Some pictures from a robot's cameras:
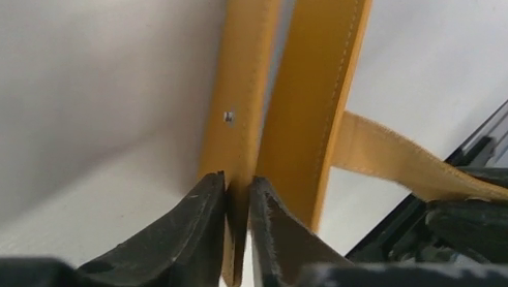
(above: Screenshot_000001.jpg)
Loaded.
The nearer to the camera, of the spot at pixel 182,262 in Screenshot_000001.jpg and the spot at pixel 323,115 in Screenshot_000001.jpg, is the spot at pixel 182,262 in Screenshot_000001.jpg.
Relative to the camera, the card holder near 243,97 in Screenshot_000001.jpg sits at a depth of 147 millimetres.
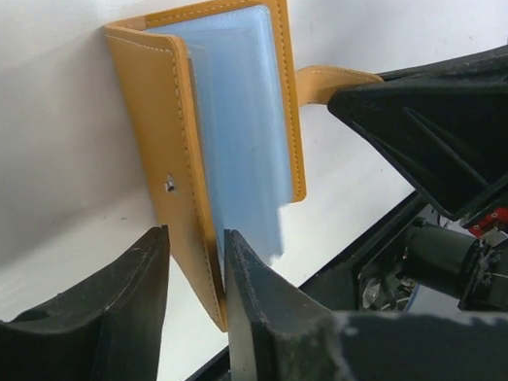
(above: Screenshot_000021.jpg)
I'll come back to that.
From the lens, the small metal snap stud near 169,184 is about 160 millimetres away.
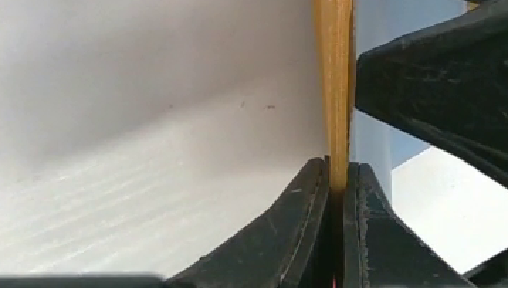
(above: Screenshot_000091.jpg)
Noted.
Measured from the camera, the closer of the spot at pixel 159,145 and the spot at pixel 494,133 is the spot at pixel 494,133.
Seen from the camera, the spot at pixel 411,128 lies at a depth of 129 millimetres.
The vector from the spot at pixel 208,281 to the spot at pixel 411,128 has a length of 66 millimetres.
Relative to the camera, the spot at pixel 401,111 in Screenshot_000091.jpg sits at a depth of 129 millimetres.
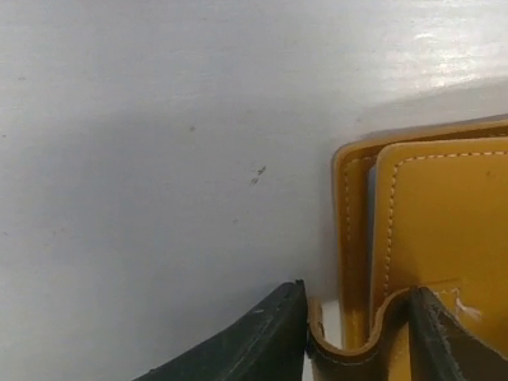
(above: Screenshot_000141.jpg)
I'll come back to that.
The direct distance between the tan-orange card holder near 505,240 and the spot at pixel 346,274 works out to 44 millimetres.
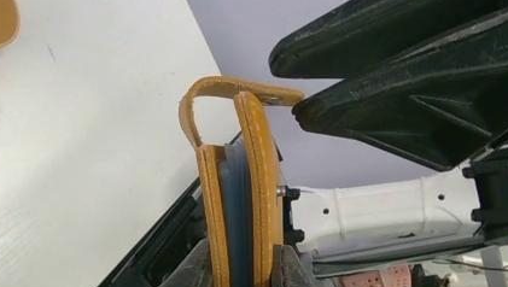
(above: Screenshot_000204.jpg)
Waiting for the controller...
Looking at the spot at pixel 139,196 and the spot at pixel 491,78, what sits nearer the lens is the spot at pixel 491,78.
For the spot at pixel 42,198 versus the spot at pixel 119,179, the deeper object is the spot at pixel 119,179.
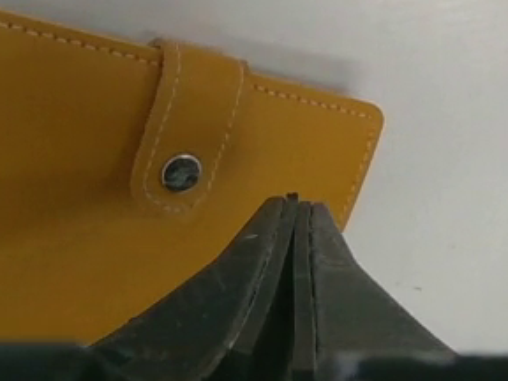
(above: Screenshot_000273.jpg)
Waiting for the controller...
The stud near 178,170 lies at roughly 176 millimetres from the camera.
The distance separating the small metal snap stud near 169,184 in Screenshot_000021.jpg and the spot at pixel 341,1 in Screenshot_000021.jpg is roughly 196 millimetres.
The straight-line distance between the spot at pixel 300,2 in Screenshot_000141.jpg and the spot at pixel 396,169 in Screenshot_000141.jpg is 43 millimetres.
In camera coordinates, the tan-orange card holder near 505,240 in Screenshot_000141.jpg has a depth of 139 millimetres.
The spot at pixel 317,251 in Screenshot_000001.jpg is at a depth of 84 millimetres.
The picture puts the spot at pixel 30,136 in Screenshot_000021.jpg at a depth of 156 millimetres.
